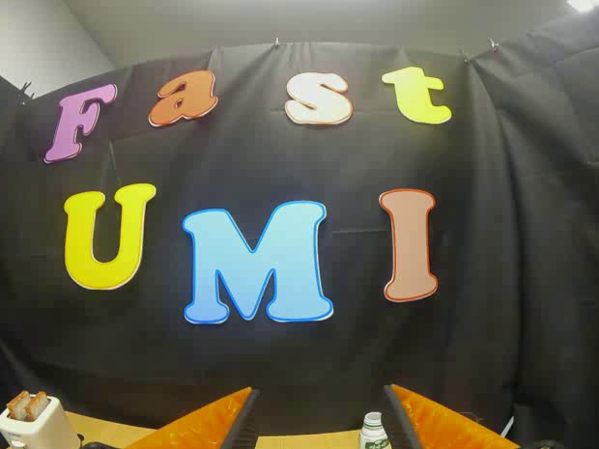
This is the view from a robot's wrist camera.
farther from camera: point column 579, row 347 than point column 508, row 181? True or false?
False
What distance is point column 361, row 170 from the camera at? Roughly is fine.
Approximately 68 cm
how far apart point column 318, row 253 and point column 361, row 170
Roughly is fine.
Approximately 23 cm
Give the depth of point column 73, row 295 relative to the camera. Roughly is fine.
Approximately 57 cm
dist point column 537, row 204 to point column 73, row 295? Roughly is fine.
Approximately 113 cm
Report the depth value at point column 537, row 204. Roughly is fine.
Approximately 58 cm
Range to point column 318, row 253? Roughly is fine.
Approximately 64 cm
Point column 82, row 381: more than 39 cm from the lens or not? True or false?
True
